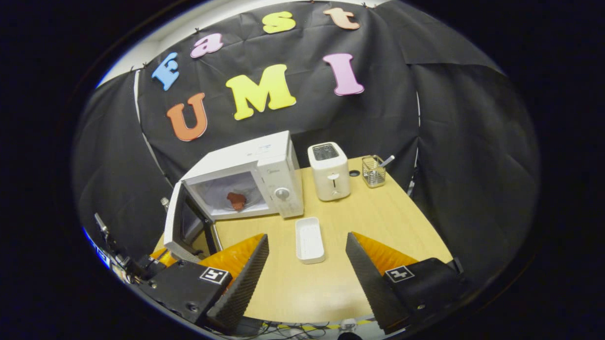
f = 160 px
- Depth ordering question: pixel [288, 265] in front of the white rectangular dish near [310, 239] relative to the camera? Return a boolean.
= True
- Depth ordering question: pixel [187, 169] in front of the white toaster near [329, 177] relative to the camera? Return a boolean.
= False
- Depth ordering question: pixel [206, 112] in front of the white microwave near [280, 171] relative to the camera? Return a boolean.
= False
